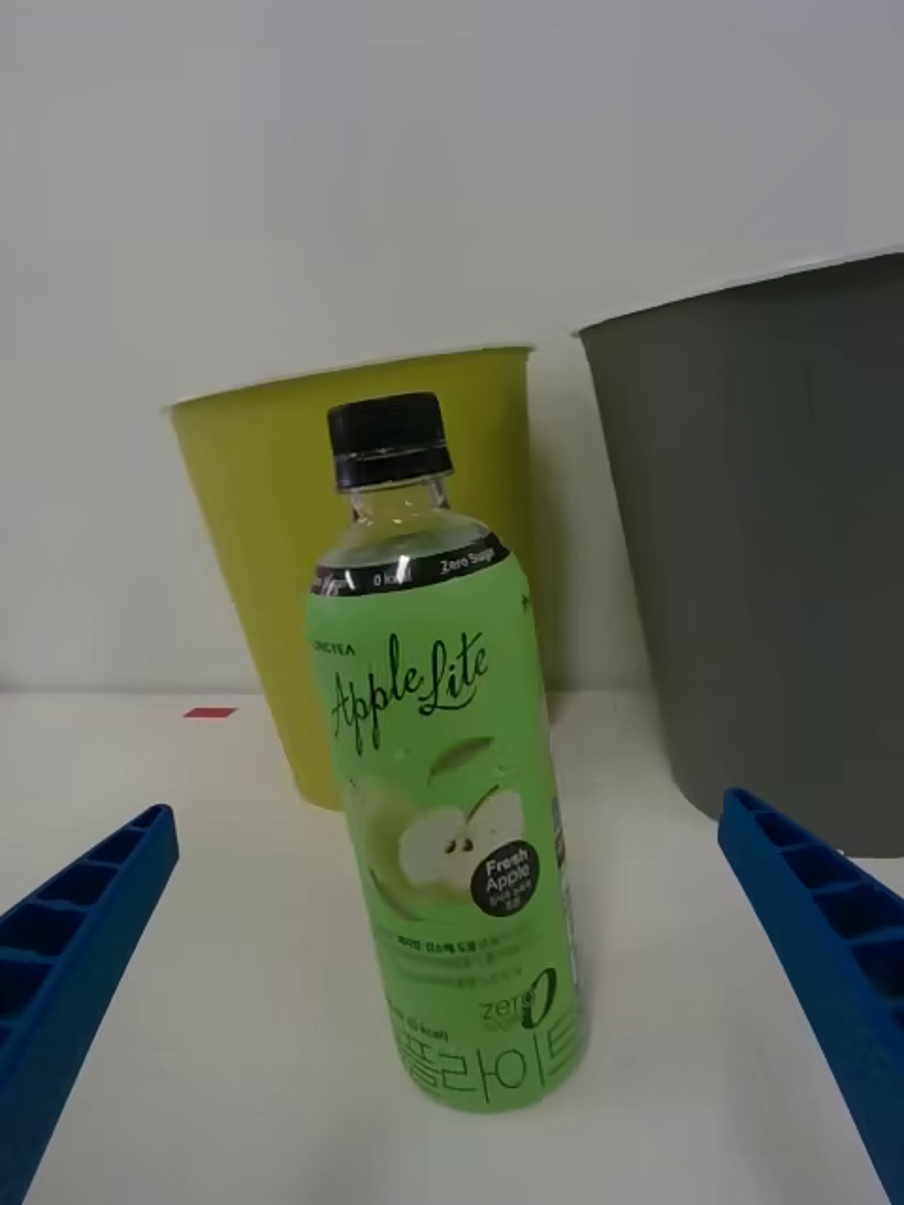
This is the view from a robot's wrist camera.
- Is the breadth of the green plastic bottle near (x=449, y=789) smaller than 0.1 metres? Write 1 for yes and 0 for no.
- 1
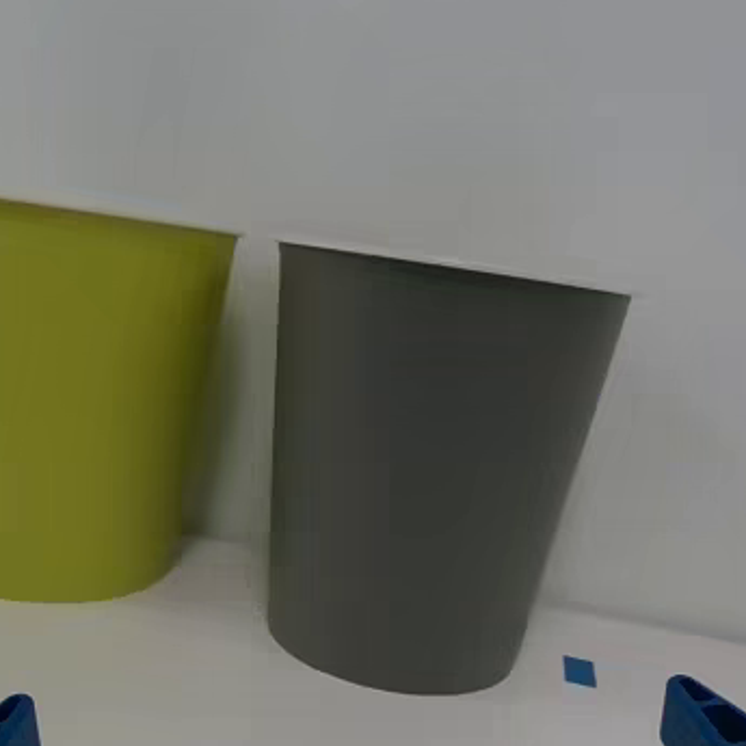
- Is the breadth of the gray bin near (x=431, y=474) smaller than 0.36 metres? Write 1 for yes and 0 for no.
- 1
